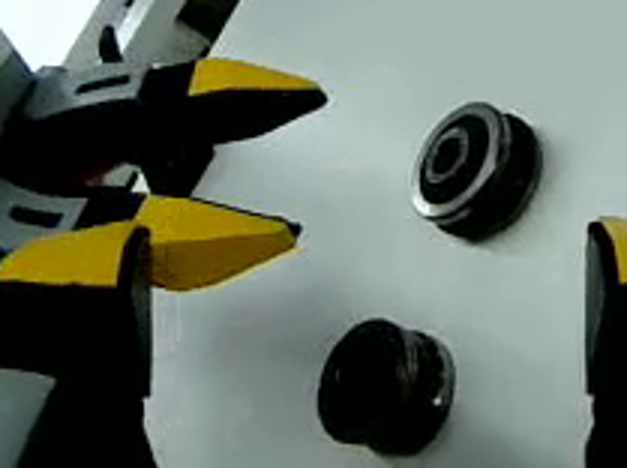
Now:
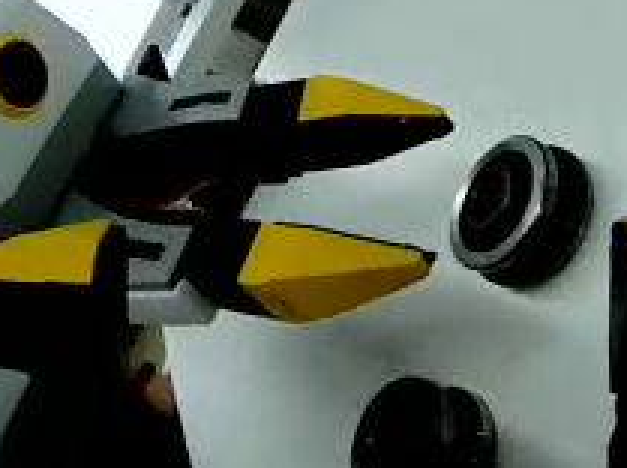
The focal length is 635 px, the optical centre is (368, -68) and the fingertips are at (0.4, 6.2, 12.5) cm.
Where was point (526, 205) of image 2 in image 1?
[481, 164]
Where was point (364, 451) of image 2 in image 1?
[330, 388]
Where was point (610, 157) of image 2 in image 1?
[561, 127]
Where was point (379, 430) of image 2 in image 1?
[346, 368]
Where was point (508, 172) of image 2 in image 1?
[466, 134]
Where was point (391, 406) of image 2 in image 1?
[357, 347]
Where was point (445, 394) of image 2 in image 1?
[409, 337]
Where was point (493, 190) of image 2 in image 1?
[451, 149]
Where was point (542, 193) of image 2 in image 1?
[496, 154]
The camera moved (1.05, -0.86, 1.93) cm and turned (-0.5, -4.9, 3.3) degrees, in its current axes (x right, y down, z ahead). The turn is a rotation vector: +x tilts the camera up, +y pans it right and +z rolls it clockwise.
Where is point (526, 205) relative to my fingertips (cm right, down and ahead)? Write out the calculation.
In image 1: (481, 164)
Lens distortion: too large to triangulate
Depth by eye ≈ 15.1 cm
Right of the camera ≈ 4.1 cm
Down from the camera ≈ 7.1 cm
Offset = (right, down, depth) − fingertips = (4.1, 7.1, 15.1) − (0.4, 6.2, 12.5) = (3.7, 0.9, 2.6) cm
Between the fingers? no
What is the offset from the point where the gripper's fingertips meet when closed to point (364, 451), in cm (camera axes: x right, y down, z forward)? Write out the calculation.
In image 1: (330, 388)
Lens distortion: too large to triangulate
Depth by eye ≈ 13.1 cm
Right of the camera ≈ -0.1 cm
Down from the camera ≈ 14.2 cm
Offset = (right, down, depth) − fingertips = (-0.1, 14.2, 13.1) − (0.4, 6.2, 12.5) = (-0.5, 8.0, 0.6) cm
Between the fingers? no
